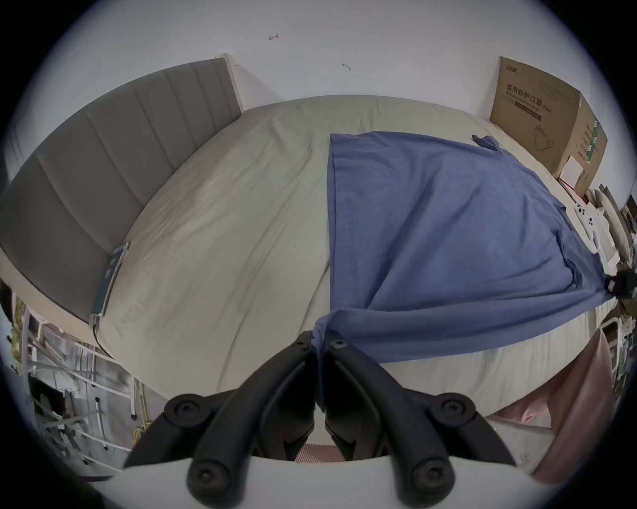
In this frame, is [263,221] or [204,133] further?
[204,133]

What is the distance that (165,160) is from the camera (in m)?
0.389

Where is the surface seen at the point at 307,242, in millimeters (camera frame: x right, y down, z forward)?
(-13, -15, 208)

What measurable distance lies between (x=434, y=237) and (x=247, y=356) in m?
0.227

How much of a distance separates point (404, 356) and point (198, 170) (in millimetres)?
535

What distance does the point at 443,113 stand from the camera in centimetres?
54.8

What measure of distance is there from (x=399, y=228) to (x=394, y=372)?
153 mm

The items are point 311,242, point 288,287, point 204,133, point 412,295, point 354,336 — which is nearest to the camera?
point 354,336

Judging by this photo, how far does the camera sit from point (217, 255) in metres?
0.213

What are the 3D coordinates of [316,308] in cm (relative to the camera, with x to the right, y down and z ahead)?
(-0.2, 4.7, 16.4)

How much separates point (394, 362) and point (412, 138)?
420 millimetres

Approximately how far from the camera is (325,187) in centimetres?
26.2

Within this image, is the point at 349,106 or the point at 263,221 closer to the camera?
the point at 263,221

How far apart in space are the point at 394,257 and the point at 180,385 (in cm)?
25.8

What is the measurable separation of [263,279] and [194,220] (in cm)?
18.3

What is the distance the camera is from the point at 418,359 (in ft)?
0.414

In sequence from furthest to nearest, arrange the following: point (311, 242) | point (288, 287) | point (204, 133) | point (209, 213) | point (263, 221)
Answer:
point (204, 133) → point (209, 213) → point (263, 221) → point (311, 242) → point (288, 287)

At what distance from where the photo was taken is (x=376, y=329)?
129mm

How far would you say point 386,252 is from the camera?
18.8 cm

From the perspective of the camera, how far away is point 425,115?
0.491 m

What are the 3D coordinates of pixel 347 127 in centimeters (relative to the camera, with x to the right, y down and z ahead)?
(7.4, -32.5, 40.6)

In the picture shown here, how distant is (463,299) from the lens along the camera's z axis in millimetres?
147

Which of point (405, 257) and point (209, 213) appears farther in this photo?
point (209, 213)
